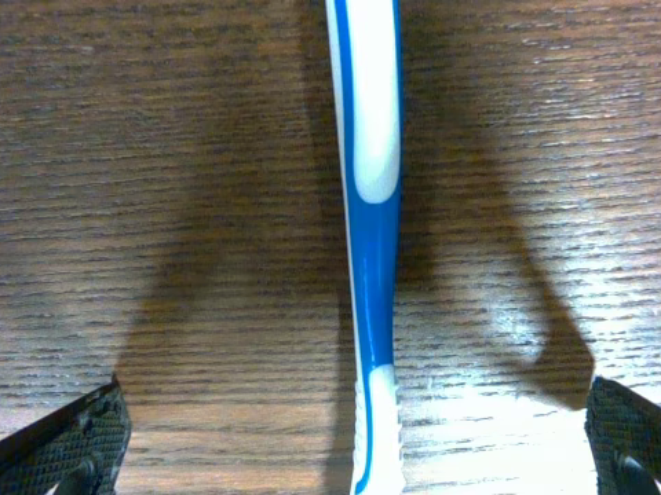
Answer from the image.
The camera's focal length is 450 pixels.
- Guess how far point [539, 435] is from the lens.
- 10.3 centimetres.
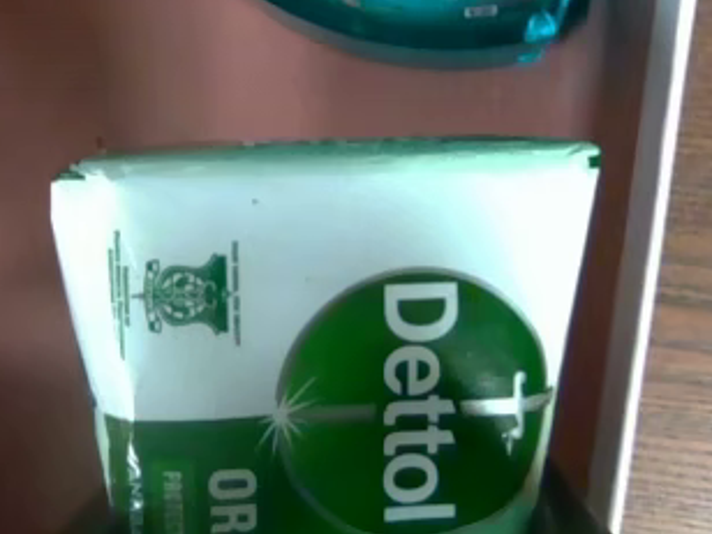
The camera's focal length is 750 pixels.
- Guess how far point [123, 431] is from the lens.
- 7.4 centimetres.
